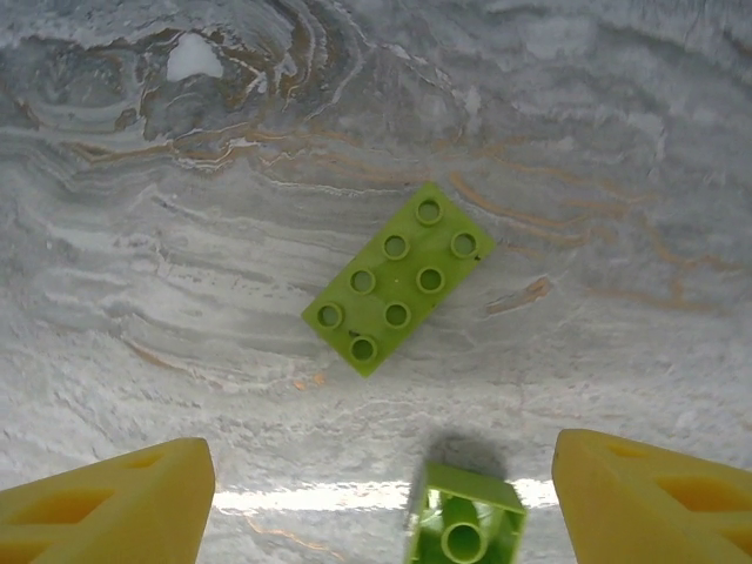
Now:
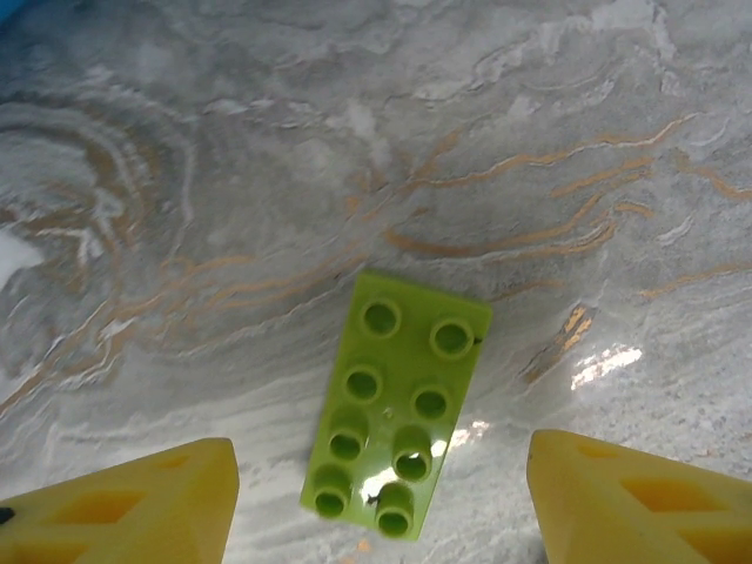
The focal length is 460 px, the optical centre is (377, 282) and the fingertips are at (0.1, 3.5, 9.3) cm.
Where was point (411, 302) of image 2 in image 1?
[451, 213]
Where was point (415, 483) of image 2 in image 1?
[393, 327]
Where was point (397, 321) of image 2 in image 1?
[439, 217]
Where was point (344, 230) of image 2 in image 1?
[427, 159]
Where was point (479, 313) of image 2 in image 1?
[487, 241]
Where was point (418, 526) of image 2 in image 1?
[376, 364]
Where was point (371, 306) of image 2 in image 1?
[428, 200]
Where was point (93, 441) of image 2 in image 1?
[173, 209]
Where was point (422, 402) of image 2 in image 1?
[426, 276]
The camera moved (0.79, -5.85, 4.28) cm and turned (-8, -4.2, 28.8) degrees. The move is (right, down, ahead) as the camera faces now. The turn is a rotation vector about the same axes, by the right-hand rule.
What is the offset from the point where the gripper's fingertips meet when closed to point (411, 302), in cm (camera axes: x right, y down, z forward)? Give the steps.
In image 1: (451, 213)
Lens distortion: small
Corrected for the turn = (451, 213) rotated by (8, 4.2, -28.8) degrees = (427, 109)
Parallax in y = 109 - 302 = -193 px
Pixels from centre = 109 - 282 = -173 px
Depth = (focal length · move down - pixels from centre · move ahead) / parallax = (460 · (-5.85) - (-173) · 4.28) / (-193) = (-2691 - (-740.44)) / (-193) = -1950.56 / (-193) = 10.1 cm
Right of the camera = (x - centre x) · depth / focal length = (411 - 377) · 10.1 / 460 = 0.7 cm
Down from the camera = (y - centre y) · depth / focal length = (302 - 282) · 10.1 / 460 = 0.4 cm
Offset = (right, down, depth) - fingertips = (0.7, 0.4, 10.1) - (0.1, 3.5, 9.3) = (0.6, -3.1, 0.8) cm
Would the fingertips close on that exact spot? no
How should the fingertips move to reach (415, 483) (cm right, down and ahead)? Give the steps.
In image 1: (393, 327)
Lens distortion: small
Corrected for the turn = (393, 327) rotated by (8, 4.2, -28.8) degrees = (429, 244)
Parallax in y = 244 - 483 = -239 px
Pixels from centre = 244 - 282 = -38 px
Depth = (focal length · move down - pixels from centre · move ahead) / parallax = (460 · (-5.85) - (-38) · 4.28) / (-239) = (-2691 - (-162.64)) / (-239) = -2528.36 / (-239) = 10.6 cm
Right of the camera = (x - centre x) · depth / focal length = (415 - 377) · 10.6 / 460 = 0.9 cm
Down from the camera = (y - centre y) · depth / focal length = (483 - 282) · 10.6 / 460 = 4.6 cm
Offset = (right, down, depth) - fingertips = (0.9, 4.6, 10.6) - (0.1, 3.5, 9.3) = (0.8, 1.1, 1.3) cm
Would the fingertips close on that exact spot? maybe
